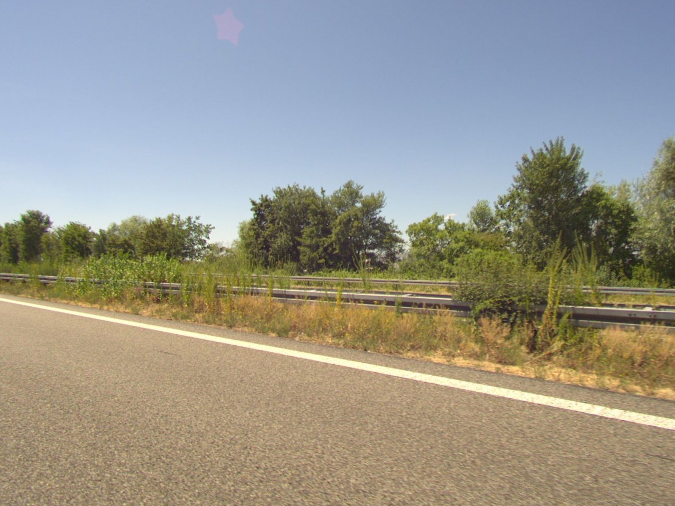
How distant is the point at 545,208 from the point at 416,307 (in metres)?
22.5

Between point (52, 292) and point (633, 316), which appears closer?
point (633, 316)

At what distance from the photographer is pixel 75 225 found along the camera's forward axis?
78.2 m

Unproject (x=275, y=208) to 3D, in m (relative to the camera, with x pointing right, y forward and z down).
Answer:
(-5.82, 44.52, -4.02)

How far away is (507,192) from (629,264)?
11706 mm

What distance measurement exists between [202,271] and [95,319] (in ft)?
9.21

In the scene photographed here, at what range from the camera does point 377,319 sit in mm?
8501

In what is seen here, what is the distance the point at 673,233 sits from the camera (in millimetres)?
23949

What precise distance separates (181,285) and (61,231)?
253 feet

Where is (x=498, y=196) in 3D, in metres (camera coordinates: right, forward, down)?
(12.97, 38.25, -4.42)

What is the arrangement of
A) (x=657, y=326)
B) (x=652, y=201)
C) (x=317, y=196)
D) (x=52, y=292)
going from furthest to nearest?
(x=317, y=196), (x=652, y=201), (x=52, y=292), (x=657, y=326)

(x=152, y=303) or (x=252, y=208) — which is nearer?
(x=152, y=303)

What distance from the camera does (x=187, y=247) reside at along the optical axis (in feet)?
187

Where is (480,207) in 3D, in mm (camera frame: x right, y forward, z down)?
(11734, 38960, -3580)

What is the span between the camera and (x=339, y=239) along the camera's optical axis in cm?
3948

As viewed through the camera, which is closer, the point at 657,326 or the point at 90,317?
the point at 657,326

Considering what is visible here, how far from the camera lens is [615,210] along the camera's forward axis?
26245 millimetres

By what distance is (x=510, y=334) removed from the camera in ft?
24.1

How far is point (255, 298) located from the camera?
11.2 metres

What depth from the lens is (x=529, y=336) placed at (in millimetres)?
6937

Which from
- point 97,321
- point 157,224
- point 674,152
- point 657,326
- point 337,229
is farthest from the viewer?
point 157,224

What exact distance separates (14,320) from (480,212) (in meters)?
34.3

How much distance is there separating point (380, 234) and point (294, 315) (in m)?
31.7
